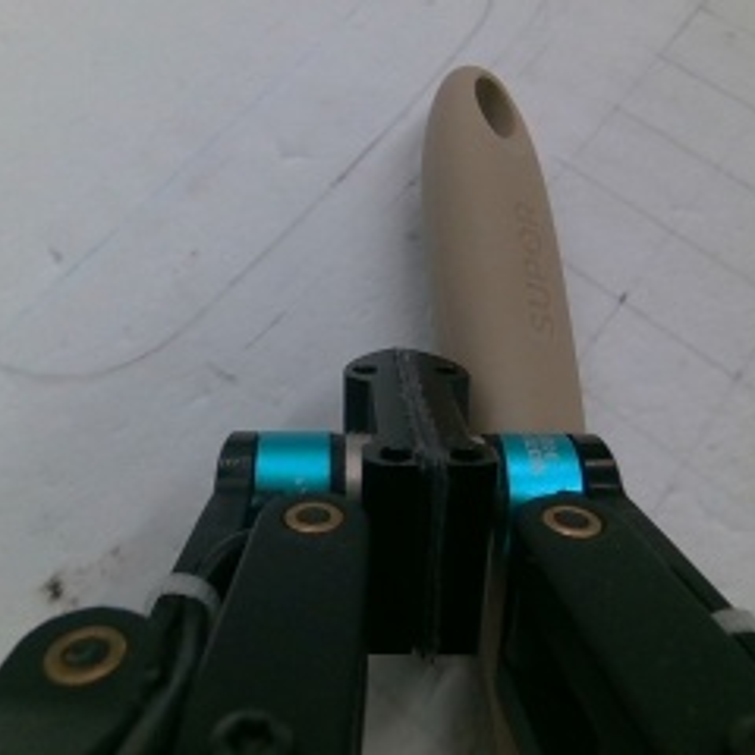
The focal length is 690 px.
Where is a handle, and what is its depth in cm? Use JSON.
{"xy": [501, 309], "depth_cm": 9.2}
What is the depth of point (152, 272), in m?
0.124
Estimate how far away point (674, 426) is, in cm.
11.5
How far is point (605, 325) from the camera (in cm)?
12.2
